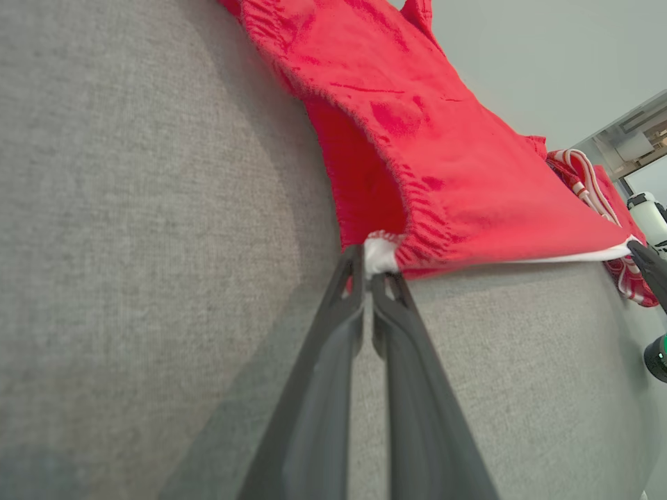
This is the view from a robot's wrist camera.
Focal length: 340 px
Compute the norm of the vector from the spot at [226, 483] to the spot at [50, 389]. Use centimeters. I'd say 4.4 centimeters.
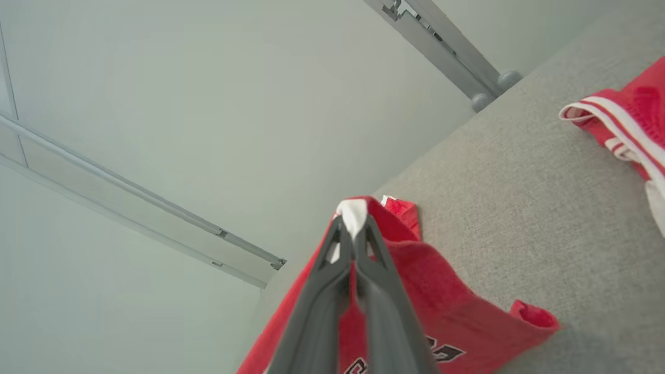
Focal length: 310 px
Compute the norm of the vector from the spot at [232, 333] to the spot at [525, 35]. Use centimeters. I'd say 111.9 centimeters.
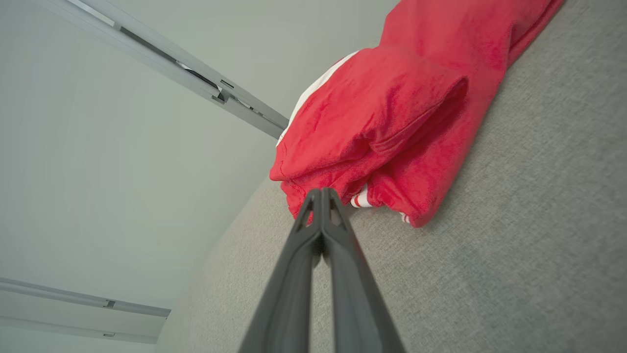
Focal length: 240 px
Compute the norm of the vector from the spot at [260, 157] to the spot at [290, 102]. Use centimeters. I'd say 19.1 centimeters.
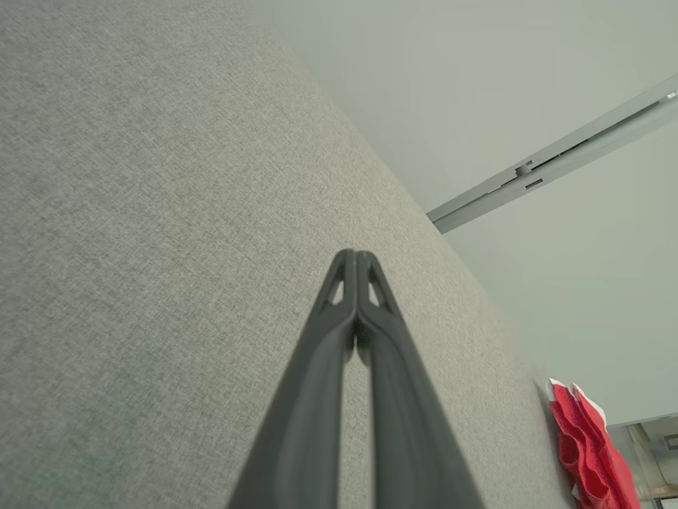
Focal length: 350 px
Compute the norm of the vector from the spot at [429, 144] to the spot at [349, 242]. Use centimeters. I'd say 48.5 centimeters.
